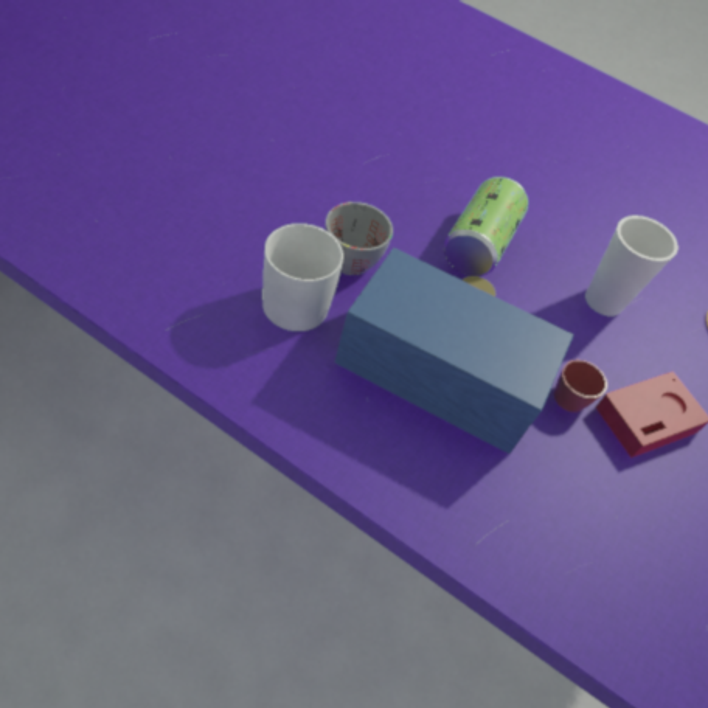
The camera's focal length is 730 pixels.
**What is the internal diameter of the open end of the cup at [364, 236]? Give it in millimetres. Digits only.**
71

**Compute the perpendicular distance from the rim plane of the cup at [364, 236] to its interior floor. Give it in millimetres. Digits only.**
54

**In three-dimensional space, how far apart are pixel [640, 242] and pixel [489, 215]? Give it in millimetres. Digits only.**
177

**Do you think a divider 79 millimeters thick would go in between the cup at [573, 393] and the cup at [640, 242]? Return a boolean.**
true

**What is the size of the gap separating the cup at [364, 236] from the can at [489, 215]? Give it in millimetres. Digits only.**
70

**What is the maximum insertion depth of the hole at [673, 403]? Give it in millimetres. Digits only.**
5

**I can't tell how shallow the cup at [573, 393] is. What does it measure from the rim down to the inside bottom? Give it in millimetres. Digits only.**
33

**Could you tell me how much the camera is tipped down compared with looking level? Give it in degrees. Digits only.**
52

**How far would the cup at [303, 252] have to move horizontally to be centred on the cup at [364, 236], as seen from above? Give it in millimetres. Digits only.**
100

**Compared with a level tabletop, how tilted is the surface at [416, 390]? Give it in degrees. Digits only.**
90

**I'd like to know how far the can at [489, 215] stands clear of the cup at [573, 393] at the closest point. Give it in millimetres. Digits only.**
147

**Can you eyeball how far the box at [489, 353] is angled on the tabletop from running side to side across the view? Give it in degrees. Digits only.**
27

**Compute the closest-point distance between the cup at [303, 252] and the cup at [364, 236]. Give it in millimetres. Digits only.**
23

